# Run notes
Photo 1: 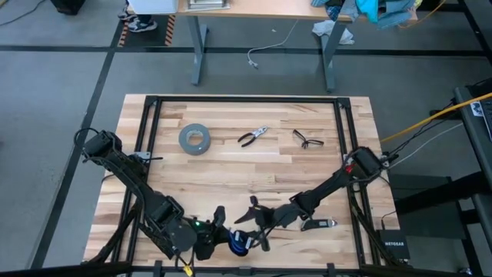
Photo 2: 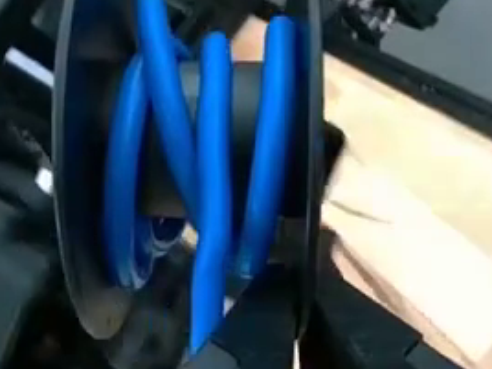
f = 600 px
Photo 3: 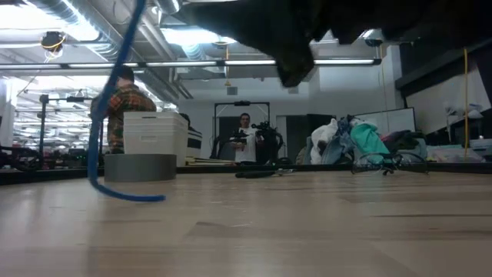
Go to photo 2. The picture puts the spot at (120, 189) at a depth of 106 millimeters.
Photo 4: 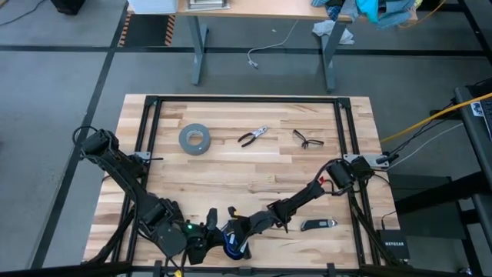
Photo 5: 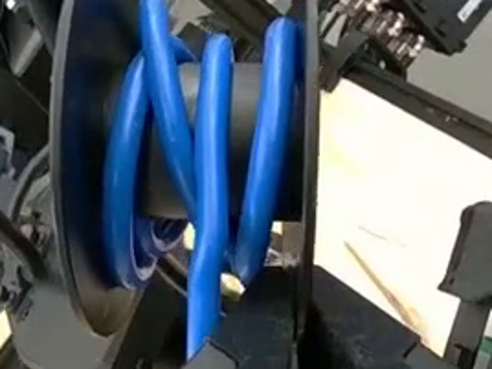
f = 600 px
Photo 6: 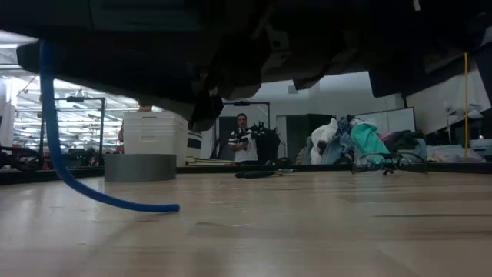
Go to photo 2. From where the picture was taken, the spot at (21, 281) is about 175 millimeters away.
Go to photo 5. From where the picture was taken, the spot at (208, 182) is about 100 millimeters away.
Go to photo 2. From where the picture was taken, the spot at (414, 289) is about 330 millimeters away.
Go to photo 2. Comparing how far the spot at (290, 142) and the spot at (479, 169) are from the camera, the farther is the spot at (479, 169).
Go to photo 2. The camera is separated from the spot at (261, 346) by 72 millimeters.
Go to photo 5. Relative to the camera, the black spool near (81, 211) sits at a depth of 100 millimeters.
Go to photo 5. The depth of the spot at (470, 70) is 1448 millimeters.
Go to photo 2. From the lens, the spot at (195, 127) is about 105 millimeters away.
